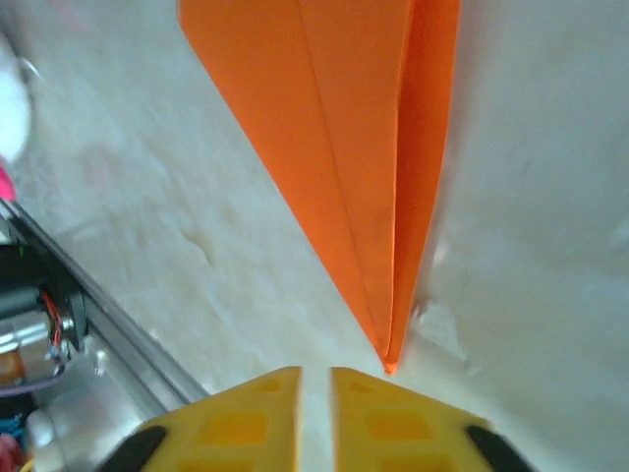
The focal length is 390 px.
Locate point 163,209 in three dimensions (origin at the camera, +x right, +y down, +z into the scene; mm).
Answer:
(-73, -15, 186)

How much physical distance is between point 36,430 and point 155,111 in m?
0.644

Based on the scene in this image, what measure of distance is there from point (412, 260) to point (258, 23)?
8.3cm

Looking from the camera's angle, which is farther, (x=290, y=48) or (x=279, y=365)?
(x=279, y=365)

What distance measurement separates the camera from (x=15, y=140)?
0.288 meters

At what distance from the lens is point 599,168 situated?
0.069 m

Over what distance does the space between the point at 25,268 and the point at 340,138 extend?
37.6cm

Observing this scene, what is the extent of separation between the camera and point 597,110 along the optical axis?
67mm

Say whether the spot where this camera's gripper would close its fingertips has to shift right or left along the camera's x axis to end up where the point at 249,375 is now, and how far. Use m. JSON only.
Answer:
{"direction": "left", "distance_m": 0.029}

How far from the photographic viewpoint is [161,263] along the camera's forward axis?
20.2 cm

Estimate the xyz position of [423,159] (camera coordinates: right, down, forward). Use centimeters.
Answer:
(2.5, -1.9, 9.0)

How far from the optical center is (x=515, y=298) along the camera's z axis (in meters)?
0.084

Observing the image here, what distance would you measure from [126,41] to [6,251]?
0.297 meters

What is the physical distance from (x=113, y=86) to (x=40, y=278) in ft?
0.829

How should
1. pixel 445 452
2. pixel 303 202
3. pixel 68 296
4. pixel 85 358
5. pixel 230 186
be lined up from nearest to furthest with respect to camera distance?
pixel 445 452 → pixel 303 202 → pixel 230 186 → pixel 68 296 → pixel 85 358

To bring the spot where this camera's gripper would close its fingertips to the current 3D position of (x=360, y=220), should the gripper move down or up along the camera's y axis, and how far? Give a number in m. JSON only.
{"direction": "up", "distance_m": 0.041}

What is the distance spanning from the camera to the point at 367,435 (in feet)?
0.203

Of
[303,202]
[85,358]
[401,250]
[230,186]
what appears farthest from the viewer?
[85,358]

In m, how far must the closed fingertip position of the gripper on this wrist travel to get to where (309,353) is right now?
0.044

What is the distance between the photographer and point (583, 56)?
6.7 centimetres

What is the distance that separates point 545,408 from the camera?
8.5 centimetres

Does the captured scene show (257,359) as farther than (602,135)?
Yes

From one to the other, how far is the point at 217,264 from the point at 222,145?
0.050 meters

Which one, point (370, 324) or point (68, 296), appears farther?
point (68, 296)

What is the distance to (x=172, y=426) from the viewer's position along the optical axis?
2.52 inches

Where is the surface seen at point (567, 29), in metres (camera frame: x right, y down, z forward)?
(0.045, -0.037, 0.067)

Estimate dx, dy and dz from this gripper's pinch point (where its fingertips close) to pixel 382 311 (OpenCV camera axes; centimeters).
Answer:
(1.8, -1.5, 1.5)
